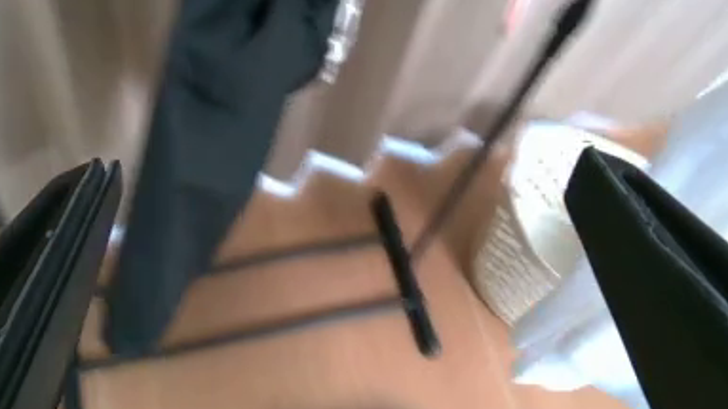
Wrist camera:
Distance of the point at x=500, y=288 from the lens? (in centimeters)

140.0 centimeters.

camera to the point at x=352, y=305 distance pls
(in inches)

57.0 inches.

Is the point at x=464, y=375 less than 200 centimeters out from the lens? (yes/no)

Yes.

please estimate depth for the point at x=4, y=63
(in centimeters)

91.5 centimeters.

